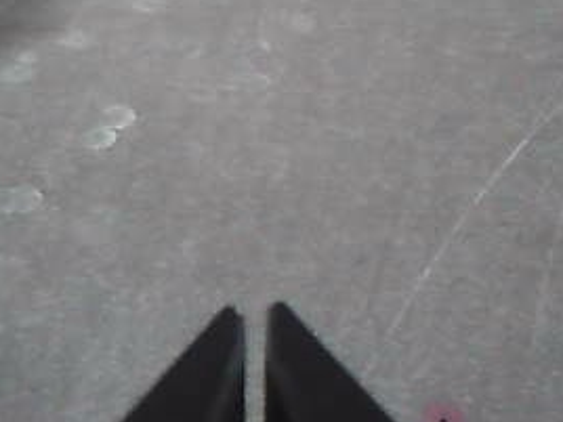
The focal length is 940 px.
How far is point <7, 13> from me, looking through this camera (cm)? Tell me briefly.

It's 44.1 centimeters away.

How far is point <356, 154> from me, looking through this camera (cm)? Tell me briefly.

It's 35.7 centimeters away.

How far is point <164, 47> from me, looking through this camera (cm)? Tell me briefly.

It's 41.9 centimeters away.

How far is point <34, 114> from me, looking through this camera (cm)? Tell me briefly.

It's 37.5 centimeters away.

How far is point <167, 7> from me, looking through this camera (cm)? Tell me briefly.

It's 44.8 centimeters away.

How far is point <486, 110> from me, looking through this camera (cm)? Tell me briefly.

It's 38.0 centimeters away.

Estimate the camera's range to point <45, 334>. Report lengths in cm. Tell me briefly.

28.5 centimeters.

